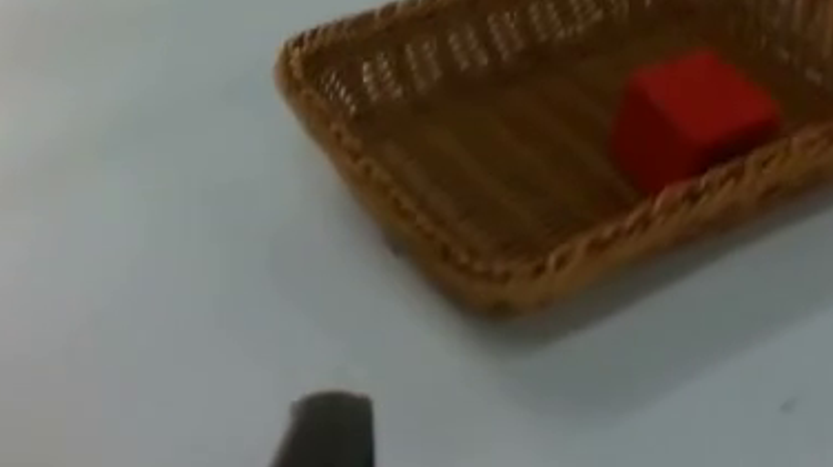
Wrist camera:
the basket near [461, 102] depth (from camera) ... 27 in.
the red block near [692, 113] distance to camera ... 23 in.
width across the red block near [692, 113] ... 3 in.
